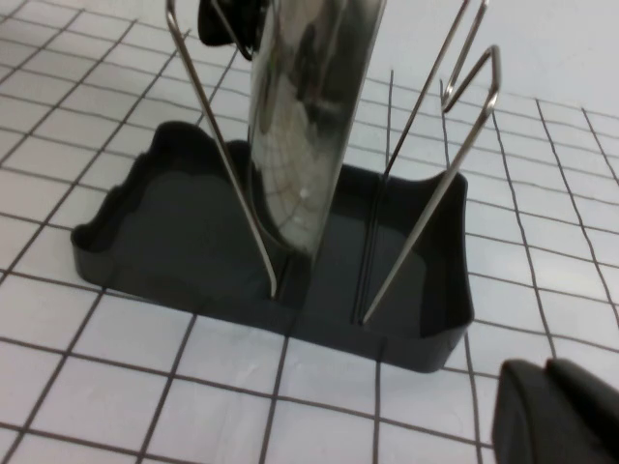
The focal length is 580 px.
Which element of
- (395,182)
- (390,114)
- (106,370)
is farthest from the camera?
(390,114)

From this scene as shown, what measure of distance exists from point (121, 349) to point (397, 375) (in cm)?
13.7

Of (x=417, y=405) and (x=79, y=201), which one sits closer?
(x=417, y=405)

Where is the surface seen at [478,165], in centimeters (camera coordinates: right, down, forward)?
(13.4, -6.2, 46.4)

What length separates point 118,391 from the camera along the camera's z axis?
265 millimetres

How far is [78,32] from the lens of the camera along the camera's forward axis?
505mm

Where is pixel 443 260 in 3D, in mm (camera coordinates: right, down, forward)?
(82, 10, 355)

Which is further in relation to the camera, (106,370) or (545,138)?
(545,138)

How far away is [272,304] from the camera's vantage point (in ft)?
0.957

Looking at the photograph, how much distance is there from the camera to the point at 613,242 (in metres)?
0.423

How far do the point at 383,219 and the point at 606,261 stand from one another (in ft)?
0.518

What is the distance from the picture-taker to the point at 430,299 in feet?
1.112

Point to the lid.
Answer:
(305, 127)

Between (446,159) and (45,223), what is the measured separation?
291 mm

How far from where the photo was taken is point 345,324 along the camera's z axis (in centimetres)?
29.1

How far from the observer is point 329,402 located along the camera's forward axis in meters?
0.281

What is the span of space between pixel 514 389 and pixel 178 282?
0.701 feet

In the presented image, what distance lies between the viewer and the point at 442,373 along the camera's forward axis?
307 mm
